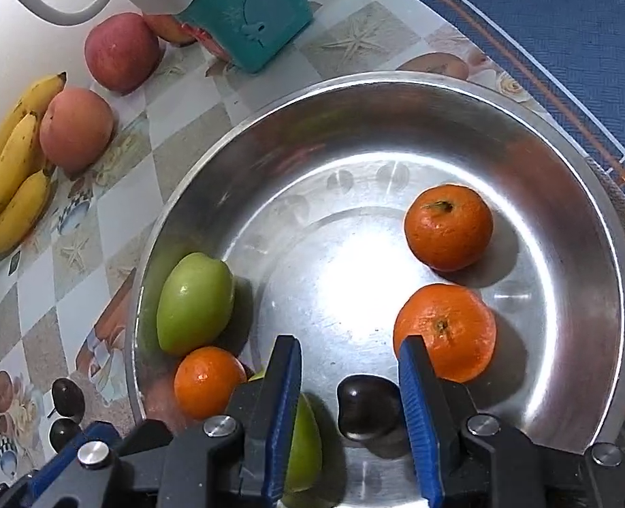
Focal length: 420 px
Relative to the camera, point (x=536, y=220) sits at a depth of 0.162 m.
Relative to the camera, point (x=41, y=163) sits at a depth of 0.352 m.
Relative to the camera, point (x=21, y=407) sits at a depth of 0.287 m.
